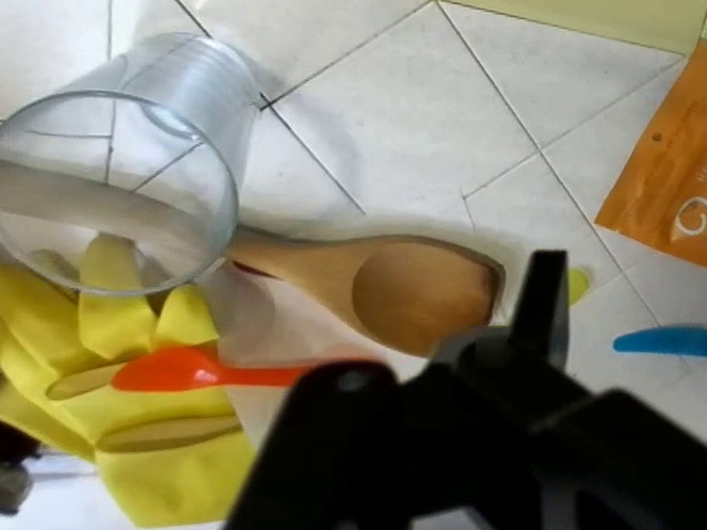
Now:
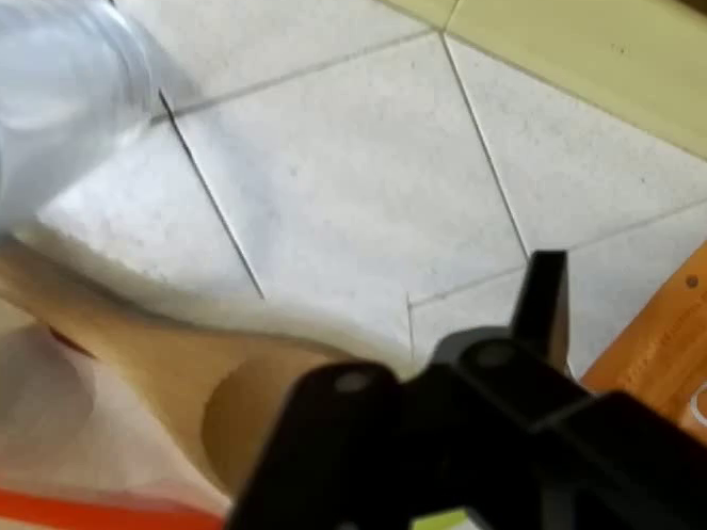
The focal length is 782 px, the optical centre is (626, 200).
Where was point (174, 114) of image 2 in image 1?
[271, 103]
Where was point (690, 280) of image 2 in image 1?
[655, 136]
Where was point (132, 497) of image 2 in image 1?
[317, 357]
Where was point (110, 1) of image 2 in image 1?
[208, 36]
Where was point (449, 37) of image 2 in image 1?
[443, 3]
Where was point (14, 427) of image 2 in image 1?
[234, 328]
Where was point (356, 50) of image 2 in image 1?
[381, 29]
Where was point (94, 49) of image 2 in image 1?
[220, 76]
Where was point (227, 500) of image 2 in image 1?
[378, 347]
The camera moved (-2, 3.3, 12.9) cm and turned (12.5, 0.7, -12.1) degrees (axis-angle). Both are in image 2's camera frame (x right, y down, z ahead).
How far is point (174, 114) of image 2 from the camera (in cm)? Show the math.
Match in image 1: (271, 103)
Lens distortion: small
With the camera's turn undone = (271, 103) rotated by (-12.5, -0.7, 12.1) degrees = (274, 200)
Parallax in x = 274 − 174 = 100 px
Pixels from centre = 274 − 626 = -352 px
Depth = (focal length × move right − pixels from centre × move ahead) ÷ parallax = (782 × (-2) − (-352) × 12.9) ÷ 100 = (-1564 − (-4540.8)) ÷ 100 = 2976.8 ÷ 100 = 29.8 cm
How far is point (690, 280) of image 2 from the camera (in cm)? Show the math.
Match in image 1: (655, 136)
Lens distortion: small
With the camera's turn undone = (655, 136) rotated by (-12.5, -0.7, 12.1) degrees = (640, 313)
Parallax in x = 640 − 690 = -50 px
Pixels from centre = 640 − 626 = 14 px
Depth = (focal length × move right − pixels from centre × move ahead) ÷ parallax = (782 × (-2) − 14 × 12.9) ÷ (-50) = (-1564 − 180.6) ÷ (-50) = -1744.6 ÷ (-50) = 34.9 cm
